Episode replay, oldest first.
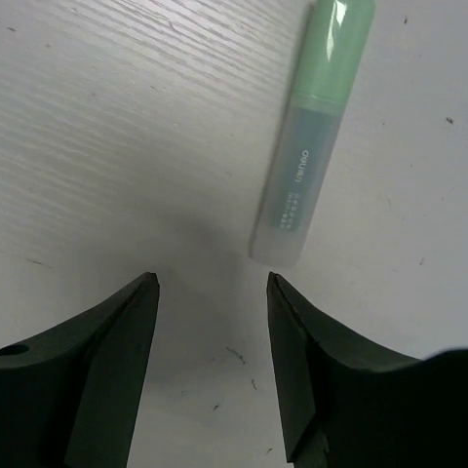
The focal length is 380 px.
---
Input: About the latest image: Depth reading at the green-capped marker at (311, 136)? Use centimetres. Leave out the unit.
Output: 16.2
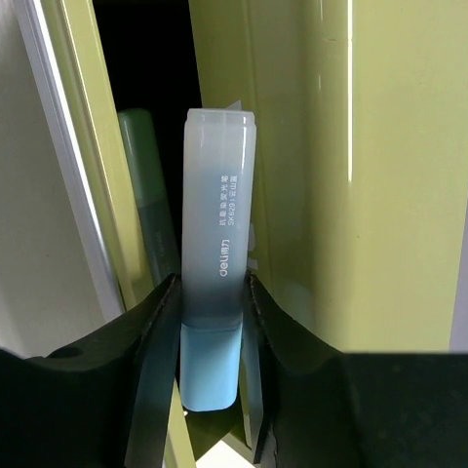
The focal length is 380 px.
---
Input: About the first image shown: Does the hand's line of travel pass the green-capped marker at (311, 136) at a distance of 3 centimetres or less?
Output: no
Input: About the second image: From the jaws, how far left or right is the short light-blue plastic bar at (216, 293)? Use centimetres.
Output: right 0.2
